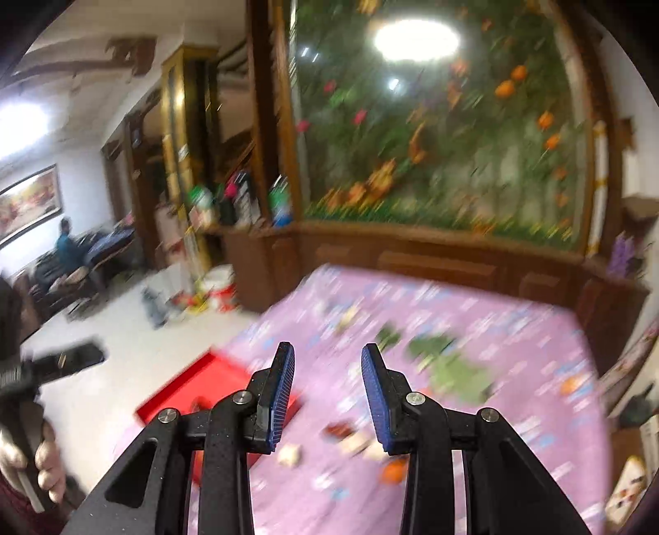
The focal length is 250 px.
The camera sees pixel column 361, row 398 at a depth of 41 centimetres.
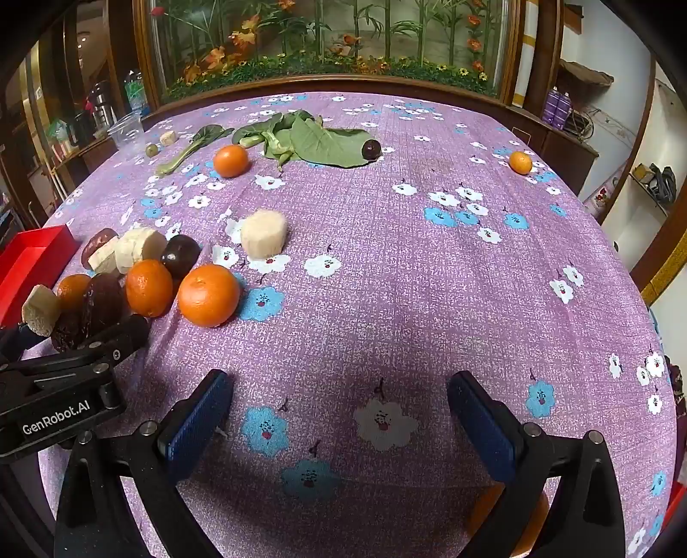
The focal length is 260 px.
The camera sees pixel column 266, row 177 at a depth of 21 centimetres.
